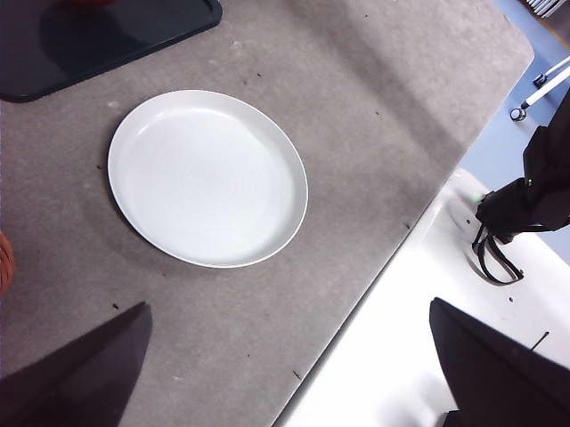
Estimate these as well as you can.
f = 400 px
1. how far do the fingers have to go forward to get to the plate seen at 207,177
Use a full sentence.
The along-axis distance from the fingertips to the plate seen at 207,177 works out to 0.273 m.
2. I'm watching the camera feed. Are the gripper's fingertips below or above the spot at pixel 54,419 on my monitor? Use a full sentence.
The gripper's fingertips appear above the spot at pixel 54,419 in the picture.
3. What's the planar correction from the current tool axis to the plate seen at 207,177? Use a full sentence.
To line the gripper up with the plate seen at 207,177 in its own frame, it should move 0.083 m left and 0.032 m down.
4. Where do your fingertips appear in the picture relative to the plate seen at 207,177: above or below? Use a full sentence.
The fingertips appear below the plate seen at 207,177 in the picture.
